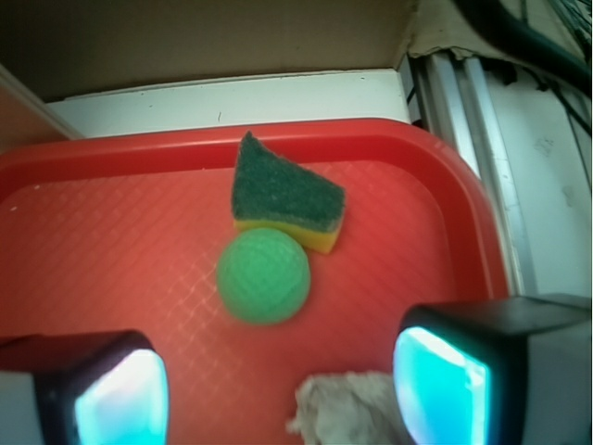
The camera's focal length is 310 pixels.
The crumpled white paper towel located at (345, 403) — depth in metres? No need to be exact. 0.13
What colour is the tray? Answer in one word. Red
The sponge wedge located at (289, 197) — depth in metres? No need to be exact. 0.14
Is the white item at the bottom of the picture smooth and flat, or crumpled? It is crumpled.
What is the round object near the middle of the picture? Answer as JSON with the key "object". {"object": "ball"}
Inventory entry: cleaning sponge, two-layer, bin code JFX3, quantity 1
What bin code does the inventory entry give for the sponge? Bin code JFX3
